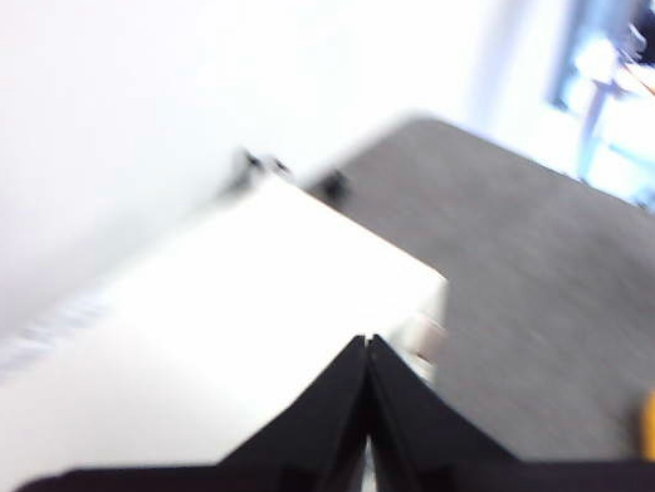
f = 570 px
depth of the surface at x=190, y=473 2.3 in
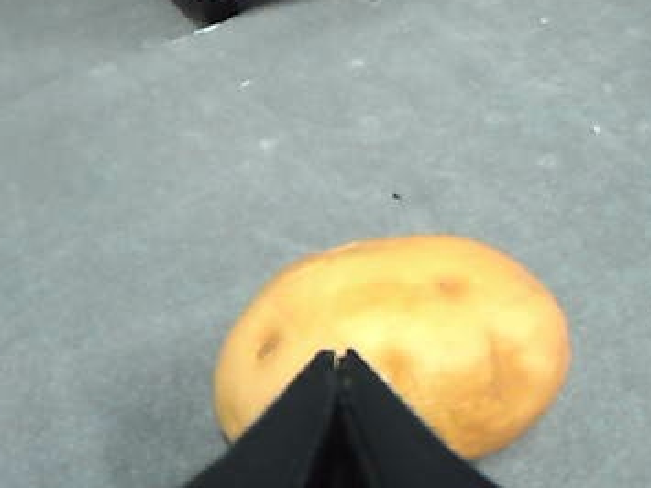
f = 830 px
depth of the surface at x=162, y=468 9.6 in
